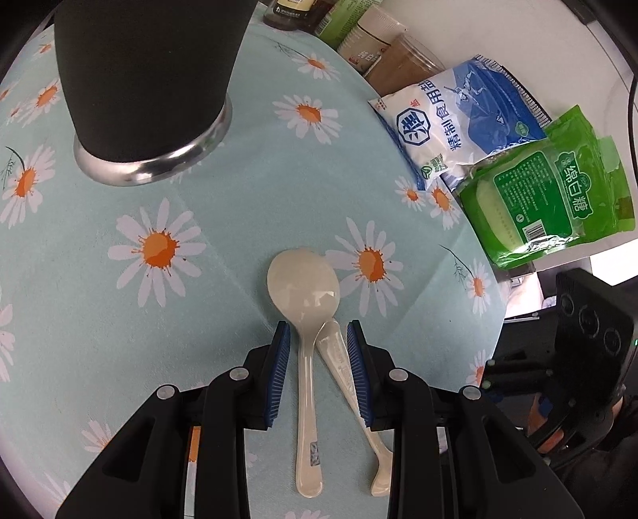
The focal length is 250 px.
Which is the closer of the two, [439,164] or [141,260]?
[141,260]

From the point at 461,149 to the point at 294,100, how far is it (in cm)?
17.6

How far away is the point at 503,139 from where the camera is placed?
0.174m

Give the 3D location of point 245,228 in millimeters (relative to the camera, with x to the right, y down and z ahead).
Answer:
(-42, -22, 133)

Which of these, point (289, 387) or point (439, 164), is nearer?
point (289, 387)

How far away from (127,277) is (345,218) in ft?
0.461

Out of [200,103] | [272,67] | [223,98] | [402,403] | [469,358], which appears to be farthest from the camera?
[469,358]

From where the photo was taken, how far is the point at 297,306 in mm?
131

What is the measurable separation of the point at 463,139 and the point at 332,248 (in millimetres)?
195

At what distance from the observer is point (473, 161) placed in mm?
212

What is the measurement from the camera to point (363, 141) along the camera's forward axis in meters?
0.197

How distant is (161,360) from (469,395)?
0.133 metres

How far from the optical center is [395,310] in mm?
169

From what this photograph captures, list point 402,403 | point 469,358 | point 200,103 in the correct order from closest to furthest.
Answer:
point 402,403
point 200,103
point 469,358

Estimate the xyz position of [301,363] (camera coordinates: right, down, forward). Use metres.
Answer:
(-0.011, 0.053, 0.128)

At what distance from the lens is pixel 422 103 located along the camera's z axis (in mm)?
186

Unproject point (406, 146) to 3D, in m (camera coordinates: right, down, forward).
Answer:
(0.085, -0.120, 0.214)

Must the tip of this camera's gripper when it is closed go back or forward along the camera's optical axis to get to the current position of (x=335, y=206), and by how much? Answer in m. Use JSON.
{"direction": "forward", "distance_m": 0.035}

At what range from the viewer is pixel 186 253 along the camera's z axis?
0.115 metres

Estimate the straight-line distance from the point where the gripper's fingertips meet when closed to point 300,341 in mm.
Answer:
12

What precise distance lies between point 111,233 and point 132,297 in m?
0.038

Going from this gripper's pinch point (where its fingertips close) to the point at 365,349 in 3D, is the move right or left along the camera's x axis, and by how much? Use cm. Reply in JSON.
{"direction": "right", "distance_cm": 1.9}

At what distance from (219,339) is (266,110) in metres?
0.163

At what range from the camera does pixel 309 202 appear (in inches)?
6.16

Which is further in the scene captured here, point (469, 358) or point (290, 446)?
point (469, 358)

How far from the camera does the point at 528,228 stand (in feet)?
0.688

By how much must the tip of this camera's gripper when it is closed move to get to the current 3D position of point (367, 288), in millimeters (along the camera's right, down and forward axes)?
(32, -20, 32)
